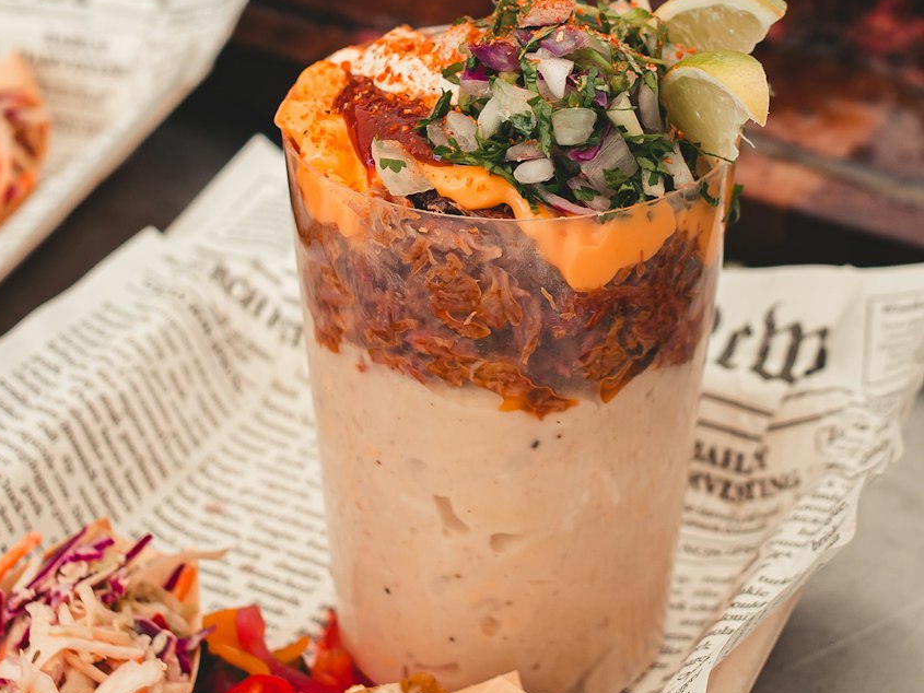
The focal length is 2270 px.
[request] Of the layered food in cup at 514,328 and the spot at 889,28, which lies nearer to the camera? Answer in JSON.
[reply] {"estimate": "layered food in cup at 514,328"}
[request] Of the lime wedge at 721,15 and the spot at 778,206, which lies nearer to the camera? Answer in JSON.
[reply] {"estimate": "lime wedge at 721,15"}
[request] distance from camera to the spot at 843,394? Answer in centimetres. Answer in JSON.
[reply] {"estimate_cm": 60.5}
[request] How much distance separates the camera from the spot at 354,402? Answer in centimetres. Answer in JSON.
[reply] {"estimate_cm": 51.1}
